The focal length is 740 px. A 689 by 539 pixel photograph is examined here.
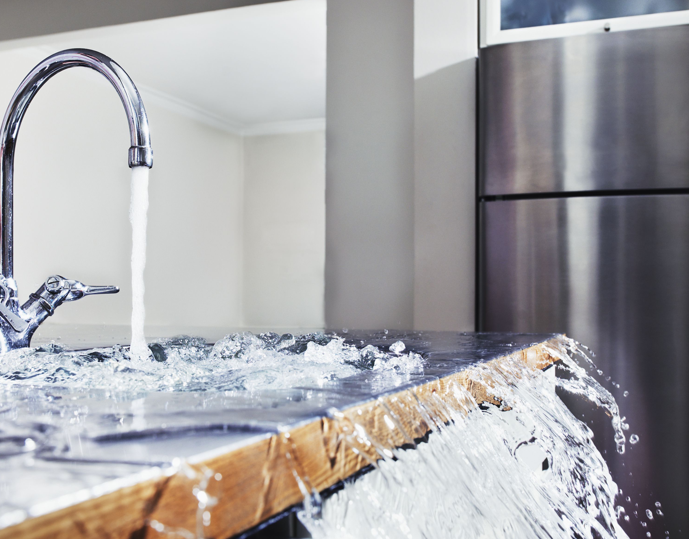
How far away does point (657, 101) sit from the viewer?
1.93 metres

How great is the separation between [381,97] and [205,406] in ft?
8.57

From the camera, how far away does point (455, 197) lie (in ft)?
7.50

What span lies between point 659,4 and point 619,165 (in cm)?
58

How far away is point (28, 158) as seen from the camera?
5.78m

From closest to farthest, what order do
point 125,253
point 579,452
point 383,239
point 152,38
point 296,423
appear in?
point 296,423 → point 579,452 → point 383,239 → point 152,38 → point 125,253

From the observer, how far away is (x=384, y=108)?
116 inches

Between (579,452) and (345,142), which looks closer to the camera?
(579,452)

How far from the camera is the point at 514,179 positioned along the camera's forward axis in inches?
80.8

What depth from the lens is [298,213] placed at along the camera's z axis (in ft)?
31.4

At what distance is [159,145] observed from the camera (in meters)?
7.78

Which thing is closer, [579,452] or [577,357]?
[579,452]

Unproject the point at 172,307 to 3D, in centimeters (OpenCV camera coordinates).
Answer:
(-191, 43, 817)

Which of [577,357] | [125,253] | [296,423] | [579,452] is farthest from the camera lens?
[125,253]

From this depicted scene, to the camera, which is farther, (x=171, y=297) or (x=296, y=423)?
(x=171, y=297)

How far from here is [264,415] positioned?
44 centimetres

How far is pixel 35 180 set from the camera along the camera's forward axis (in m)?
5.86

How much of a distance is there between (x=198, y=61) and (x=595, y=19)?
4821mm

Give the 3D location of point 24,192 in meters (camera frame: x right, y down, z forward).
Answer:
(-2.46, -0.59, 5.69)

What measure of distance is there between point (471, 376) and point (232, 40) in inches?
218

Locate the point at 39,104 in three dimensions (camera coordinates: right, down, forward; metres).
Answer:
(-2.42, -1.31, 5.90)

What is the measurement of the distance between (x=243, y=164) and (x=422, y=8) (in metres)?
7.41

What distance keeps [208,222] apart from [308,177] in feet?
4.48
